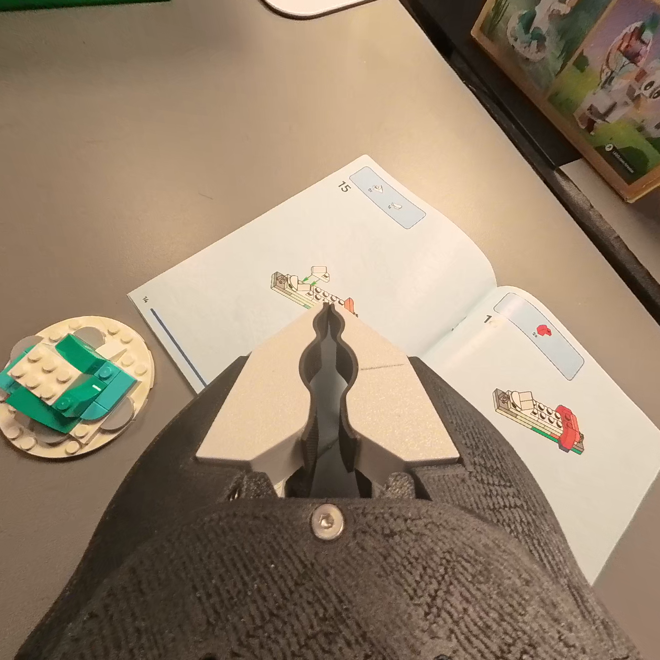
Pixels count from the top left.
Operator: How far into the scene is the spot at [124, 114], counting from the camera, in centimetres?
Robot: About 17.9cm from the camera.
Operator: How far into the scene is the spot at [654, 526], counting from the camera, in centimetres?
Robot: The depth is 14.0cm.
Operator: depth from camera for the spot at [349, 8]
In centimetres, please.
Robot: Close to 23.5cm.
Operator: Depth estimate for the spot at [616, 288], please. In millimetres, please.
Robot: Maybe 181mm.
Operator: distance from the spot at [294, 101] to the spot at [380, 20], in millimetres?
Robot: ~126mm
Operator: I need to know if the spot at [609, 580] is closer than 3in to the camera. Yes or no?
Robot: no
